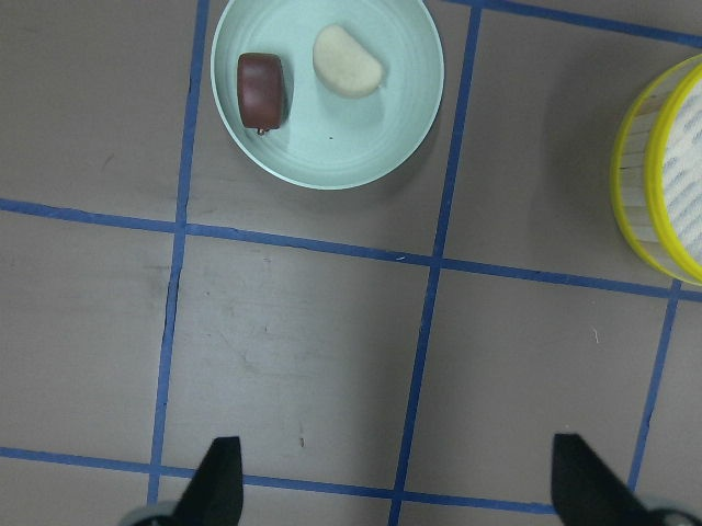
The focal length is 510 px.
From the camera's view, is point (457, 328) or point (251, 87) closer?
point (251, 87)

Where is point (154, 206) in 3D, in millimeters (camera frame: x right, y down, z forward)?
(-185, -51, 465)

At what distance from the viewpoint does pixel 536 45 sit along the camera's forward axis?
46.4 centimetres

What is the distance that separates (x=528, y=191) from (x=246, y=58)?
0.918 feet

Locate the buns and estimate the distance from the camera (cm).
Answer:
[348,61], 43.7 cm

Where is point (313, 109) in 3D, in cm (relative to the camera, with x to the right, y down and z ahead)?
(-3.9, -13.9, 46.1)

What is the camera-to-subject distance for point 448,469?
1.678ft

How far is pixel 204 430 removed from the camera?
494 millimetres

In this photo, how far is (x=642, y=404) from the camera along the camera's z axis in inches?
20.18

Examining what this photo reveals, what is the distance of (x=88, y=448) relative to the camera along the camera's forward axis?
0.490 m

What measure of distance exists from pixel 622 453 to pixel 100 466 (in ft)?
1.714

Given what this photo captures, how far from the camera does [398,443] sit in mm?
505

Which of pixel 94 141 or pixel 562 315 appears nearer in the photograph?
pixel 94 141

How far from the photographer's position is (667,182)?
43.2 centimetres

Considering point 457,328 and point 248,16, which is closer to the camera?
point 248,16

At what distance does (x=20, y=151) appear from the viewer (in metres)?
0.453

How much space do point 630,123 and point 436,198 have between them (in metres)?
0.188

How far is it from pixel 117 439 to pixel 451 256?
1.205 feet
